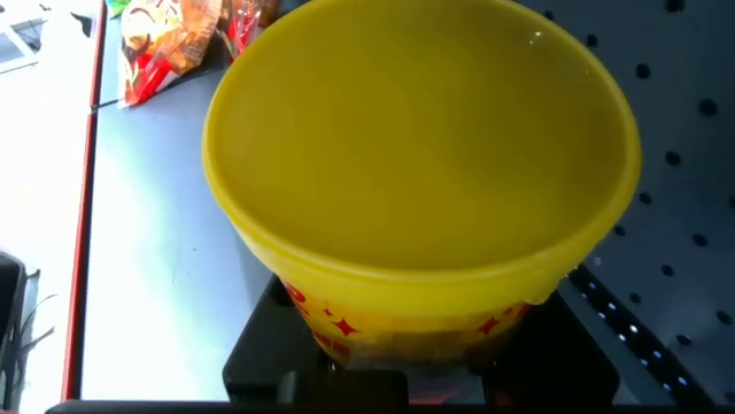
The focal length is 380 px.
Please compute the straight-line distance between the spot at (221, 358) and the spot at (708, 105).
A. 55.7 centimetres
B. 28.9 centimetres
B

How far is the spot at (696, 159) away from the spot at (199, 52)?
A. 22.1 centimetres
B. 47.8 centimetres
C. 223.6 centimetres
D. 103.4 centimetres
B

Find the distance between the spot at (199, 52) and the camera.
A. 108.8 centimetres
B. 169.6 centimetres
C. 44.8 centimetres
D. 69.8 centimetres
C

Does the camera see the spot at (708, 105) from a shorter distance than the spot at (221, 358)?
A. Yes
B. No
A

Estimate the distance between the camera and the spot at (131, 204).
A. 57.2 centimetres
B. 92.7 centimetres
C. 35.3 centimetres
D. 21.8 centimetres
C

For this image, determine the depth of the spot at (578, 25).
A. 10.1 centimetres
B. 4.1 centimetres
C. 15.7 centimetres
D. 6.4 centimetres
C

Which is closer to the camera if you compare the spot at (696, 159) and the spot at (577, 27)?
A. the spot at (696, 159)
B. the spot at (577, 27)
A

